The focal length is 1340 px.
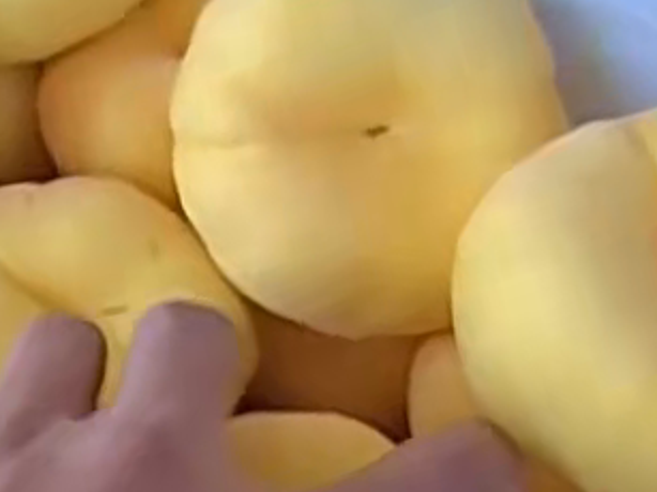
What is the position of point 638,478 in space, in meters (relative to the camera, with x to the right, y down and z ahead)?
(0.049, 0.037, 0.212)

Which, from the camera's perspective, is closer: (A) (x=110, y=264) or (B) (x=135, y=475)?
(B) (x=135, y=475)

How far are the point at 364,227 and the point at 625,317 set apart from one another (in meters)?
0.065

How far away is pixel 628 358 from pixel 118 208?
123 mm

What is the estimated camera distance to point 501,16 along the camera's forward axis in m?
0.267

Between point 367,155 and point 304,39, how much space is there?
0.027 metres

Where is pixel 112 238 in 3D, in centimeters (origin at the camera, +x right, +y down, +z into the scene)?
(-4.6, -0.2, 28.4)

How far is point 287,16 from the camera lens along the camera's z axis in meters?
0.260

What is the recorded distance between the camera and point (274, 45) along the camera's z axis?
259mm

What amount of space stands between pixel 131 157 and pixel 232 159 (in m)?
0.043

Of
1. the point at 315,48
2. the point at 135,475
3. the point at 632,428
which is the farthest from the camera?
the point at 315,48

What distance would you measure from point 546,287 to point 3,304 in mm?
118

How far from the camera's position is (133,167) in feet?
0.988

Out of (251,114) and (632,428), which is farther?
(251,114)

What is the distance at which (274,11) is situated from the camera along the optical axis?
26.1cm

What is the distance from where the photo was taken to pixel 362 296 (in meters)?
0.272

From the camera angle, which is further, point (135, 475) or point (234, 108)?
point (234, 108)

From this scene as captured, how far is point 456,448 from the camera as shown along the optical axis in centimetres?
20.5

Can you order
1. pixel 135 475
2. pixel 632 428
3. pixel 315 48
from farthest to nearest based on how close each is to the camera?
1. pixel 315 48
2. pixel 632 428
3. pixel 135 475

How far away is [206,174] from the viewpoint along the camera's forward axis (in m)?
0.272

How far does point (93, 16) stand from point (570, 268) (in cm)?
14.3

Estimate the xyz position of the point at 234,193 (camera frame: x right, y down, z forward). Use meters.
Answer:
(-0.019, -0.011, 0.269)

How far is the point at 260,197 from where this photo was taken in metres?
0.266
